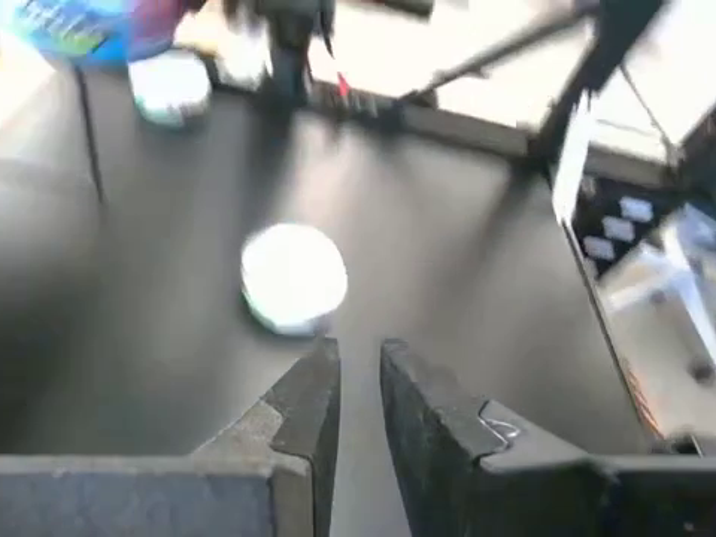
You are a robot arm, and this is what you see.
- How far from the camera would you say the lone can located at [294, 276] is in m?
- 0.401m.
- How far from the camera would you say point [103, 443] is in m?
- 0.296m.
- How far from the camera would you say point [349, 106] is in m?
- 0.632m.
- How far from the camera would you say point [264, 208] is in m?
- 0.477m.
- How far from the camera would you say point [560, 345] is in m?
- 0.472m.
- How far from the camera would you say point [342, 114] is in m?
- 0.627m.
